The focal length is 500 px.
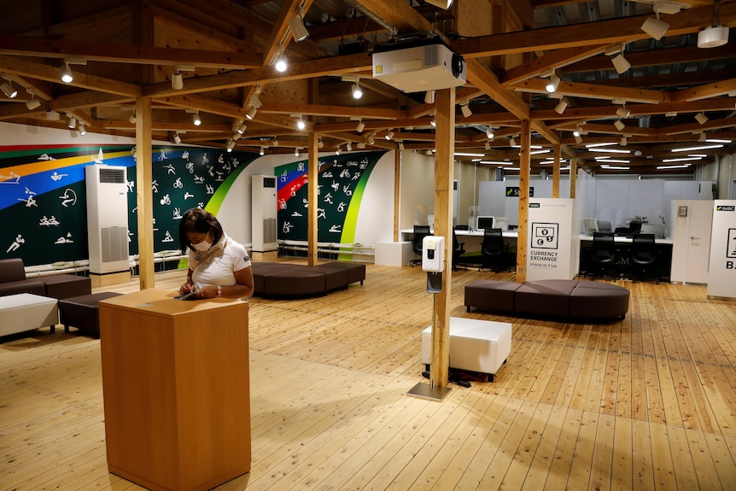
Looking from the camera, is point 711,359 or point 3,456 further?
point 711,359

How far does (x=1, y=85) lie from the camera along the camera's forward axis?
6156 millimetres

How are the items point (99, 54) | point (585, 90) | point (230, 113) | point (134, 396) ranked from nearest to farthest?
point (134, 396), point (99, 54), point (585, 90), point (230, 113)

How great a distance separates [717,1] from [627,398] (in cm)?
327

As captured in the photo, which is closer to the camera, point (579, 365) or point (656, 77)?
point (579, 365)

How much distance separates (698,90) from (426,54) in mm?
4779

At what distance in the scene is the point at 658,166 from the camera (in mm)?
18391

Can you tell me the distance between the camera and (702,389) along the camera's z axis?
4777 mm

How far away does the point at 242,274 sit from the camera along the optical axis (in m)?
3.38

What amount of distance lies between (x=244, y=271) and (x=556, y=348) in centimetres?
426

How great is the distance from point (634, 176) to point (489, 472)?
74.0ft

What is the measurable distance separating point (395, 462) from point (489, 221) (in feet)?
34.4

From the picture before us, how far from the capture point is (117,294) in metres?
6.59

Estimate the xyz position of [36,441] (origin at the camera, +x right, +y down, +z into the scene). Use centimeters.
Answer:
(-241, 143, 365)

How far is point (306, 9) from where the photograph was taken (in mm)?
4090

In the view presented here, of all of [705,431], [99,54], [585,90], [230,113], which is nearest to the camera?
[705,431]

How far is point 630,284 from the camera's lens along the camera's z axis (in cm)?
1073

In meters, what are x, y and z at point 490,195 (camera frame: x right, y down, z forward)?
(4.35, -1.76, 17.81)

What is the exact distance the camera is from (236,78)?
5.91 metres

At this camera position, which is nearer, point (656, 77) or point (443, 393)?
point (443, 393)

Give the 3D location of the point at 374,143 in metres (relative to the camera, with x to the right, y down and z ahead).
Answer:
(0.16, -2.52, 12.34)

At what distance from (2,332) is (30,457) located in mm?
3321

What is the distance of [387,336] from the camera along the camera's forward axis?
6.56 m
